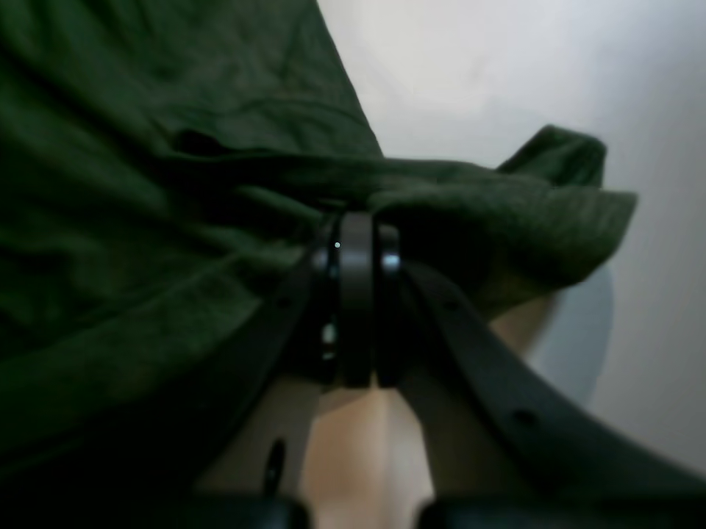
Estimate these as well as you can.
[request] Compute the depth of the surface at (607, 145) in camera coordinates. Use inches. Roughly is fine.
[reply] 6
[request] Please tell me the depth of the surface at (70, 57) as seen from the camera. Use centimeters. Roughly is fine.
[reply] 18
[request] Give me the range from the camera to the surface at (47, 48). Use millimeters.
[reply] 183
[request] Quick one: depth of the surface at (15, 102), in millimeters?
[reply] 184
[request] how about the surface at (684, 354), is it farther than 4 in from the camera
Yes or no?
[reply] Yes
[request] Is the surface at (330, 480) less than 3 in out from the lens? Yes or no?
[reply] No
